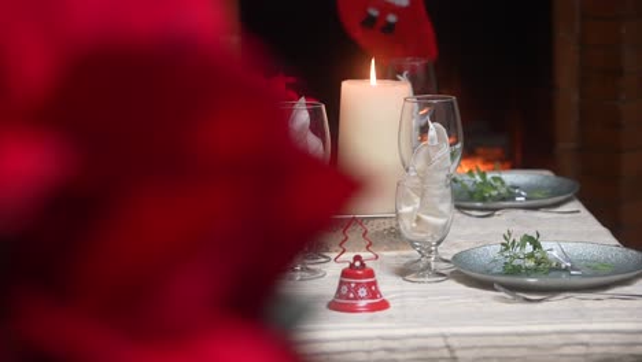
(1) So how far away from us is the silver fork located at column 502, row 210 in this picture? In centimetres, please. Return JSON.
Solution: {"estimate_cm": 321.8}
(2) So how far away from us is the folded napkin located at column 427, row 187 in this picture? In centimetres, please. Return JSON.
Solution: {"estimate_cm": 267.9}
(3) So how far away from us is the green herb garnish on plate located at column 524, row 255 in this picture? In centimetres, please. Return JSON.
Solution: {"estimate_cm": 267.2}
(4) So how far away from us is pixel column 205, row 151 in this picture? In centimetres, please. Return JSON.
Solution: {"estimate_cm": 118.7}
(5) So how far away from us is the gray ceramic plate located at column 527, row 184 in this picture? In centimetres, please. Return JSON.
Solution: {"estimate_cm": 347.9}
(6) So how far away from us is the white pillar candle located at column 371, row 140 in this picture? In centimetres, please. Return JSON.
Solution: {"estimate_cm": 294.6}
